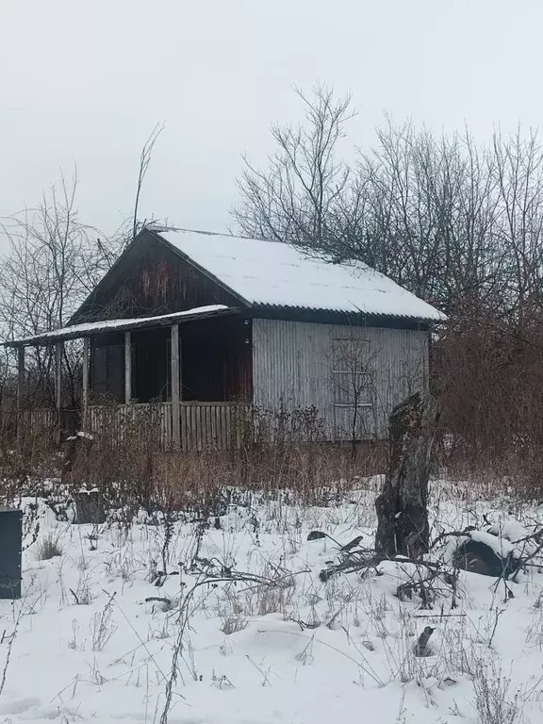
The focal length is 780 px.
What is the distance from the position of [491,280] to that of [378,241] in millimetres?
5313

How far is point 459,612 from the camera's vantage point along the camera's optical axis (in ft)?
15.3

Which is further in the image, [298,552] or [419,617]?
[298,552]

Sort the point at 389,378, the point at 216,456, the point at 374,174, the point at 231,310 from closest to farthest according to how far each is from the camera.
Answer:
the point at 216,456 < the point at 231,310 < the point at 389,378 < the point at 374,174

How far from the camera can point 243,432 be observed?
38.3ft

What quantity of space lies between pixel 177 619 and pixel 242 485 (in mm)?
5281

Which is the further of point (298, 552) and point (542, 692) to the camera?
point (298, 552)

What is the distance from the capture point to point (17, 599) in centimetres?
514

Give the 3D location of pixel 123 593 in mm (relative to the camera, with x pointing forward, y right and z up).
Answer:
(5246, -991, -1554)

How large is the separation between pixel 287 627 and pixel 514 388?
28.9ft

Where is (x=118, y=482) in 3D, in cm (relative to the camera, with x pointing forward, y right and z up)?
(863, -169, -133)

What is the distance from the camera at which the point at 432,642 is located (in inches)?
160

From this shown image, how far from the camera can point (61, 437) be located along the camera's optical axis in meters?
15.9

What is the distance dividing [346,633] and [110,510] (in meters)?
4.14

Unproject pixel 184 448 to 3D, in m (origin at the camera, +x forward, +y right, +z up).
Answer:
(13.05, -1.46, -1.44)

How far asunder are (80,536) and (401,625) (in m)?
3.51

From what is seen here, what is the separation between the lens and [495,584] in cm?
514

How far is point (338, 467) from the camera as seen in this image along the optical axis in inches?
397

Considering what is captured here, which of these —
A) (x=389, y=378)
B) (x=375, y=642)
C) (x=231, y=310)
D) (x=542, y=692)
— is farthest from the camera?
(x=389, y=378)

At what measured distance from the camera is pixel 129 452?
8.88m

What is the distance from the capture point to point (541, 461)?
9.02 meters

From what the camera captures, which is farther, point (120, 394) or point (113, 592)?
point (120, 394)

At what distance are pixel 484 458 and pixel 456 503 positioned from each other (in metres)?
2.86
